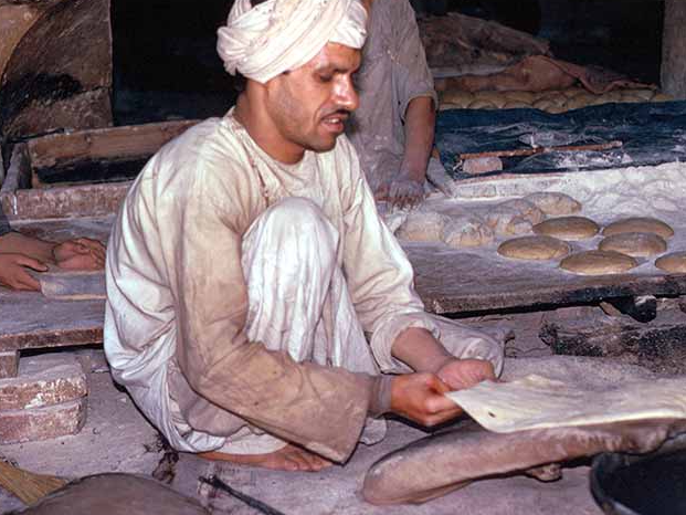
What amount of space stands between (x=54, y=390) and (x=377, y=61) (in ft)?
7.33

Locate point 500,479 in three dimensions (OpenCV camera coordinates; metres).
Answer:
(0.41, 0.57, 3.19)

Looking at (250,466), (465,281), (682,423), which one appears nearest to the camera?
(682,423)

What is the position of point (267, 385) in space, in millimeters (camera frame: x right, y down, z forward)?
(-177, 301, 2886)

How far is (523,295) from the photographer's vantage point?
12.6 feet

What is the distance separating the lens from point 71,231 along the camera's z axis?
15.3 ft

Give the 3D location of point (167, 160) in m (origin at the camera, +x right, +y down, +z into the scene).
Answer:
(-0.43, -0.24, 2.98)

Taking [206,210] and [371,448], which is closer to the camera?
[206,210]

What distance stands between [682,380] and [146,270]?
4.43 feet

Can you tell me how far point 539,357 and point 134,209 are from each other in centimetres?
136

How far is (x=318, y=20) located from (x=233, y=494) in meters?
1.19

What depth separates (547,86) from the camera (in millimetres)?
7256

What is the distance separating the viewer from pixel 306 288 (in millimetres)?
2987

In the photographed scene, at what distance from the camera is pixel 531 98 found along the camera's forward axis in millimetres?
6964

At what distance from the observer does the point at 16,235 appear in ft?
14.2

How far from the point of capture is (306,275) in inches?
117

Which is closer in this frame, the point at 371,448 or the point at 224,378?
the point at 224,378

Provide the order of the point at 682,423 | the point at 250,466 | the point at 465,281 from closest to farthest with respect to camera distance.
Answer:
the point at 682,423, the point at 250,466, the point at 465,281

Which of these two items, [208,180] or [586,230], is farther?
[586,230]

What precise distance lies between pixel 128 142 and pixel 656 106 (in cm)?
265

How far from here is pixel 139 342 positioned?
3.22 metres

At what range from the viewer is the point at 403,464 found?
295 centimetres

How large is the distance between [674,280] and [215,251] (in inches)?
67.7
